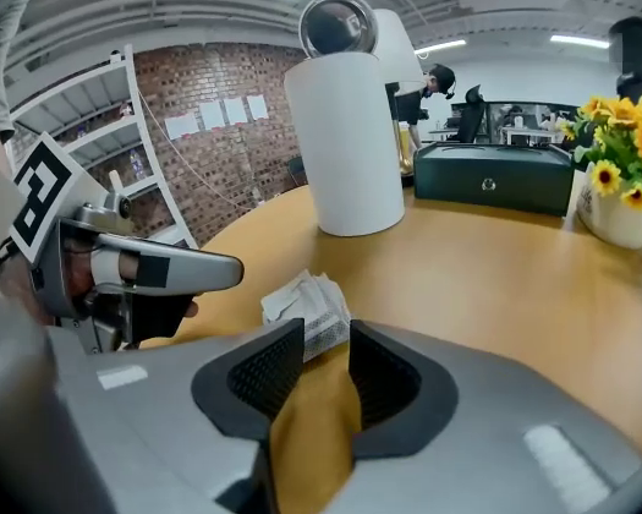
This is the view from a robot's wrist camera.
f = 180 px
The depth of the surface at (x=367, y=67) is 14 centimeters.
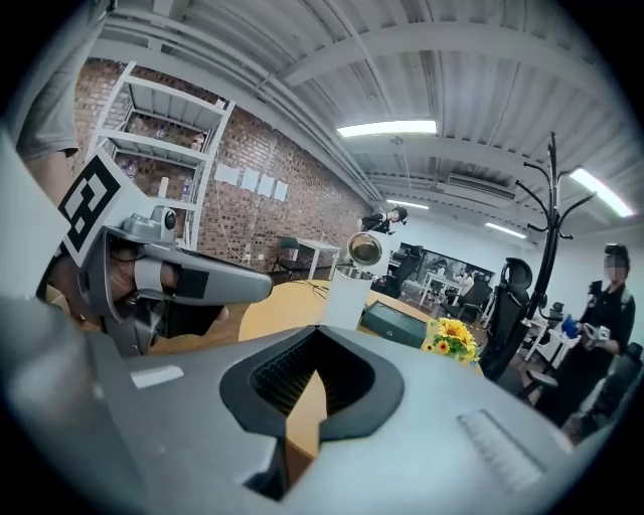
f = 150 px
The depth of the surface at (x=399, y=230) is 486 centimeters.
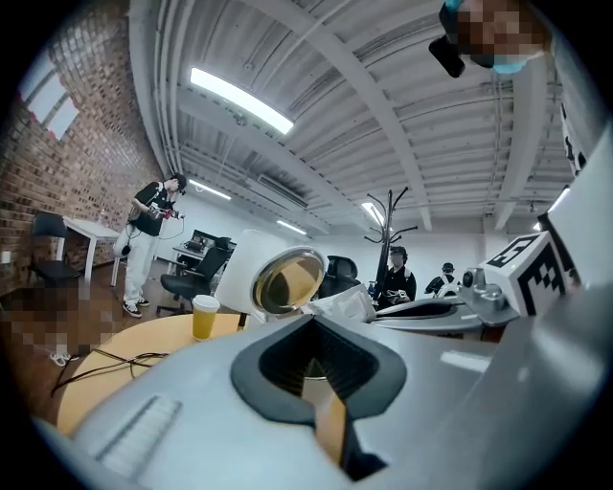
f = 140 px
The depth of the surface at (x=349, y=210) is 335 centimeters.
